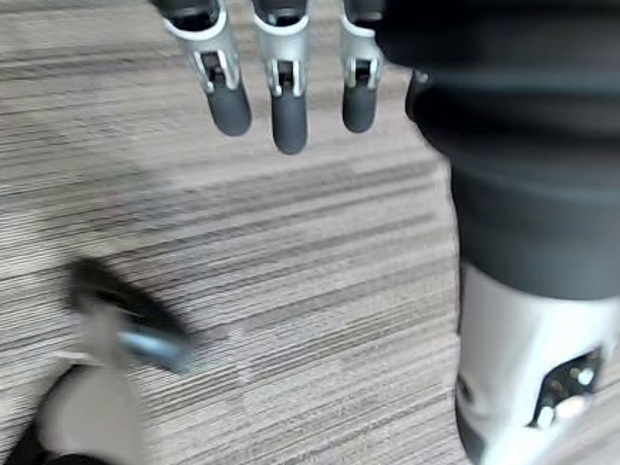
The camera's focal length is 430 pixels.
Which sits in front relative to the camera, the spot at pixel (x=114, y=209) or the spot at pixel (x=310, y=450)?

The spot at pixel (x=114, y=209).

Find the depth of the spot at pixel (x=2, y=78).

~49.2 cm.

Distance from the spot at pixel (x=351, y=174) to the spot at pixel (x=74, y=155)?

~37.0 cm.

